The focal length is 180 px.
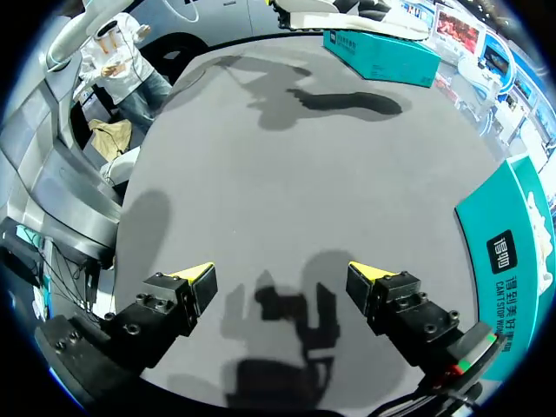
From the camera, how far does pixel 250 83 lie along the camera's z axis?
0.417 meters

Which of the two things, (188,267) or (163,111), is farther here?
(163,111)

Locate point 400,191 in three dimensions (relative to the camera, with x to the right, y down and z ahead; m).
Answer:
(0.180, -0.013, 0.237)

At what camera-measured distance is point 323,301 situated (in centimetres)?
18.4

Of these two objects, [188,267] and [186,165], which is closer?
[188,267]

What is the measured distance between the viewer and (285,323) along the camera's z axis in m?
0.175

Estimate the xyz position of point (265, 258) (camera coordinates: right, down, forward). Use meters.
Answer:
(-0.020, 0.070, 0.214)

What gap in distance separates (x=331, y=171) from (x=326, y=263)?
0.133 m

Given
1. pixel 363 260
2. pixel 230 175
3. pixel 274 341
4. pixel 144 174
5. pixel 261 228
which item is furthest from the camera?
pixel 144 174

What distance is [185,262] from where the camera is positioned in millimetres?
217

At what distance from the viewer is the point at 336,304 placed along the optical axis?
0.180 meters

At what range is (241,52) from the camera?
1.953ft

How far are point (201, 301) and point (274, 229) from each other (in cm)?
15.0

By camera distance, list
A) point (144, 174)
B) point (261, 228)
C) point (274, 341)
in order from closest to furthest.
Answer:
point (274, 341)
point (261, 228)
point (144, 174)

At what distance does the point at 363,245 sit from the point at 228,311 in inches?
7.25

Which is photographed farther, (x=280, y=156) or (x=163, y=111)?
(x=163, y=111)

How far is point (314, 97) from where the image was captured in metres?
0.359

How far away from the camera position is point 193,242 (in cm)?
23.0

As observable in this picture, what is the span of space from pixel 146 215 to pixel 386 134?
46.3 cm

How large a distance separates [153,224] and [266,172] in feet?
0.680

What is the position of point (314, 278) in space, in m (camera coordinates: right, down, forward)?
(0.038, 0.091, 0.198)

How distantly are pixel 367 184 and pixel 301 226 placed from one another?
11.6 centimetres

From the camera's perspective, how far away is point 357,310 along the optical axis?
173 millimetres
